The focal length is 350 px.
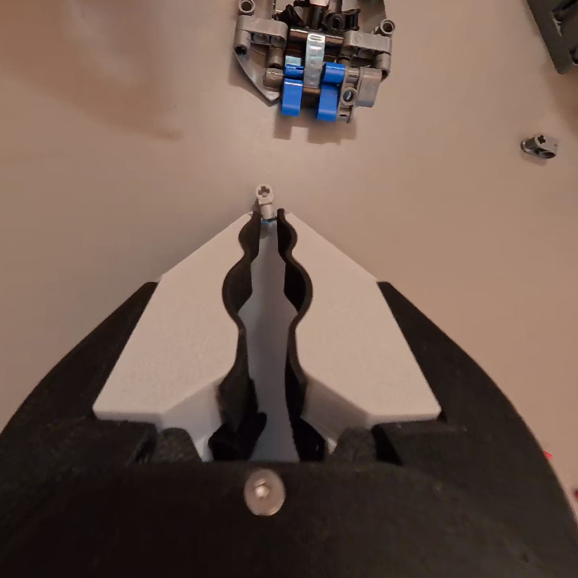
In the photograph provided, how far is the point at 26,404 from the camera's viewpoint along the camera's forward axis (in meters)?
0.065

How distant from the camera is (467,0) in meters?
0.175

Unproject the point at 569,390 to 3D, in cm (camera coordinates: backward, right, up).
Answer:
(-18.0, 12.9, -4.5)

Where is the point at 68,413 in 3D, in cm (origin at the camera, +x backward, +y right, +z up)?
(-6.4, -4.0, -2.2)

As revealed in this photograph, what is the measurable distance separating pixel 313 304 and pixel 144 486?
51mm

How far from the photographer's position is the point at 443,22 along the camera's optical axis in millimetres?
173

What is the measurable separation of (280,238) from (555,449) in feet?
0.527

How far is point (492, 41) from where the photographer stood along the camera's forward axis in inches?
6.98

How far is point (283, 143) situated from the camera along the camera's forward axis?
0.522ft

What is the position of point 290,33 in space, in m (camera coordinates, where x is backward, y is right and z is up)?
(-0.142, 0.000, 0.112)

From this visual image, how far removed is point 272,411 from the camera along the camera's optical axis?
15.7 centimetres

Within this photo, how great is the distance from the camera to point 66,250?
143 millimetres

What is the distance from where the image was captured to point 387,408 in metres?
0.069

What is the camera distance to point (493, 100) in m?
0.177
